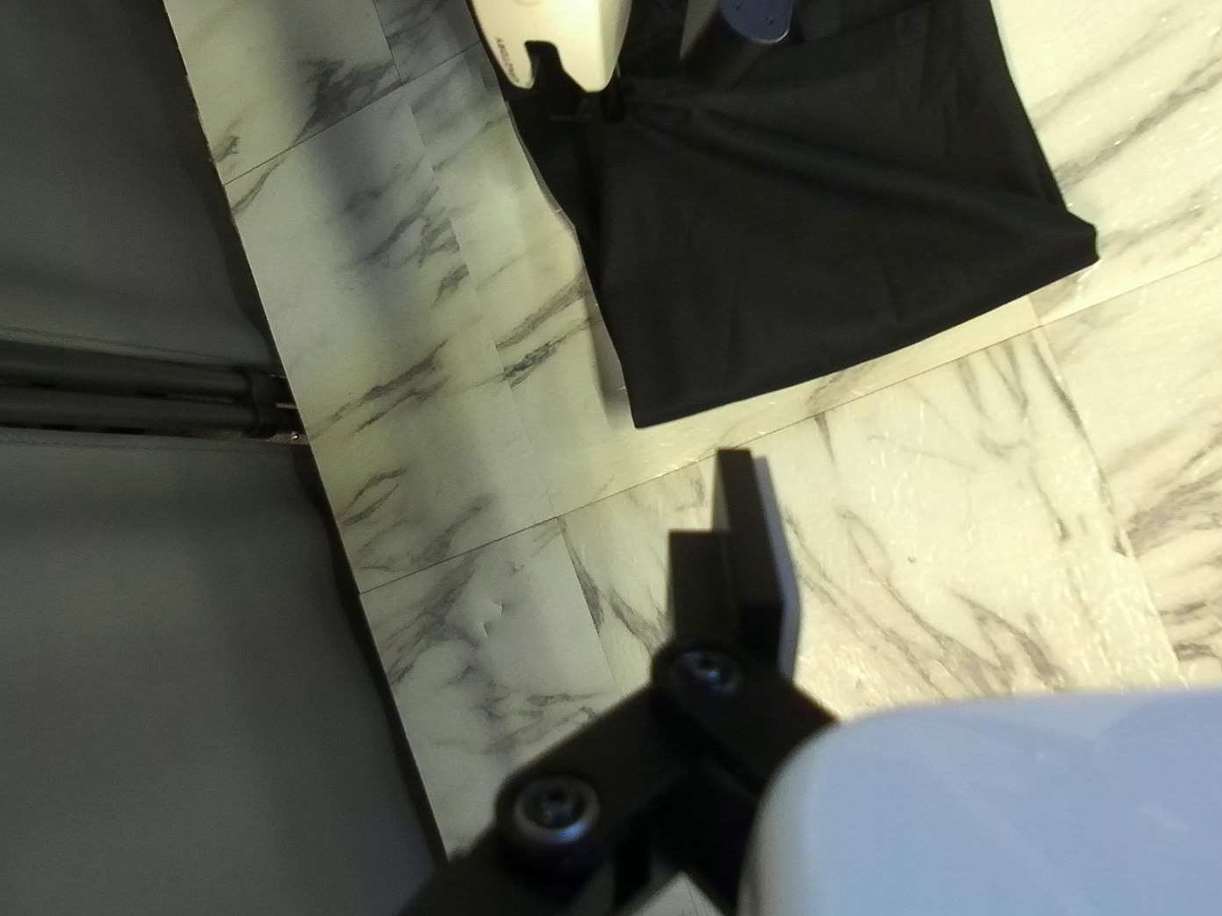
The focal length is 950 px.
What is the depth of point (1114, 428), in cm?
51.0
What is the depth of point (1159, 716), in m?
0.07
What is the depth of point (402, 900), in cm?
60.3
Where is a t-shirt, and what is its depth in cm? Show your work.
Position in the image: (840, 246)
Opposite edges: (581, 249), (1011, 76)
Span in the image = sqrt((1011 - 581)^2 + (249 - 76)^2) = 463 px
Real span: about 25.9 cm
Depth = focal length * real span / span in the image = 950 * 25.9 / 463 = 53.1 cm
